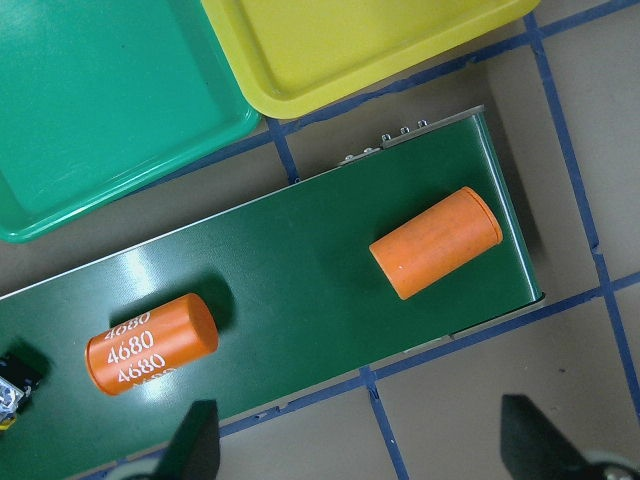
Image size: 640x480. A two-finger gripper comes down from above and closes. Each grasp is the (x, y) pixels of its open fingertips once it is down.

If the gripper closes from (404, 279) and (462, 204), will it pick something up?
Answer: No

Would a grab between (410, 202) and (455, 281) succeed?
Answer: Yes

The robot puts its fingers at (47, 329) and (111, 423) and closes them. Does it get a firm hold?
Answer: No

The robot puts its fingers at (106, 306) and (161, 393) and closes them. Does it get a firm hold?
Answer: Yes

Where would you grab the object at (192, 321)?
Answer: [[135, 300], [177, 380]]

